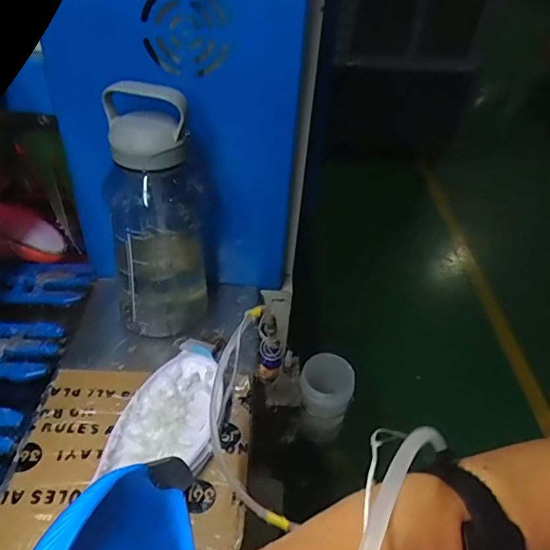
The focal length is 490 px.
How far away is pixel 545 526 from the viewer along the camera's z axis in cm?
23.5

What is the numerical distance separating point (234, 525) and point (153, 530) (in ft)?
0.827

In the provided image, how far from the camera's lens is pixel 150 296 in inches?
24.10

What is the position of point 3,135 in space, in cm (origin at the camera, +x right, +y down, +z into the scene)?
(-35.5, -18.3, 64.1)

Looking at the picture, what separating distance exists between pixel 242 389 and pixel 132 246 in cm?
21.1

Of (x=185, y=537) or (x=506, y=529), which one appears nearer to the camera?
(x=506, y=529)

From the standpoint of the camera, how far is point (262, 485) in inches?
43.00

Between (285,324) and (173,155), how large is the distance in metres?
0.361

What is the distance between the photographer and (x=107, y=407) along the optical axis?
0.552 m

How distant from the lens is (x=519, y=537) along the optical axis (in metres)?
0.224

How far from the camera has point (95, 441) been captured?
52.1 cm

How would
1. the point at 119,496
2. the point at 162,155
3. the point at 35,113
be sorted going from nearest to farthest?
the point at 119,496
the point at 162,155
the point at 35,113

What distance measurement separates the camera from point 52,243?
0.827 meters

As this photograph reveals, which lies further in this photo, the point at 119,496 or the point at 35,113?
the point at 35,113

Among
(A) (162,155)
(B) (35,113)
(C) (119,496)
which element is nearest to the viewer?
(C) (119,496)

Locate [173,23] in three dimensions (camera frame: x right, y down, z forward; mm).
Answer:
(-106, -263, 511)

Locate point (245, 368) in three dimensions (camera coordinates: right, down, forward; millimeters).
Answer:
(-37, 118, 615)

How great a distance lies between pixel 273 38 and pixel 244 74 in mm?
53

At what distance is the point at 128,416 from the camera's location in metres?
0.514

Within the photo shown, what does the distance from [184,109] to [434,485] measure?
41.1 centimetres

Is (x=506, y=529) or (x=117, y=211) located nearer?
(x=506, y=529)

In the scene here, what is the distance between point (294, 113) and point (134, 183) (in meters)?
0.197

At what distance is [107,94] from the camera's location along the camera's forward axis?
1.636ft
